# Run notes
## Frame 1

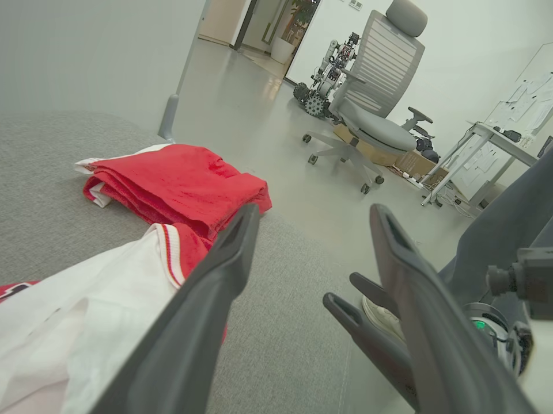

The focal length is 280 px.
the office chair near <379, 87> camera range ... 62.7 inches.
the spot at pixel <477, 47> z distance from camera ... 105.1 inches.
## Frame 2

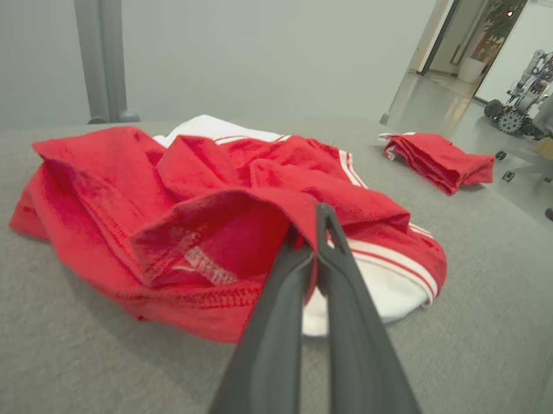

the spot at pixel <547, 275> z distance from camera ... 11.5 inches.
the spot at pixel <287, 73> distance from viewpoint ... 29.6 inches.
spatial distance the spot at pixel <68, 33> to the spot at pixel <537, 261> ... 30.5 inches.
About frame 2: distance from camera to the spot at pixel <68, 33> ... 18.9 inches.
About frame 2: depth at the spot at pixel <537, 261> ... 12.1 inches.
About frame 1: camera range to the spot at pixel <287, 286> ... 12.0 inches.
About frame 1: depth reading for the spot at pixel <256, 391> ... 8.1 inches.
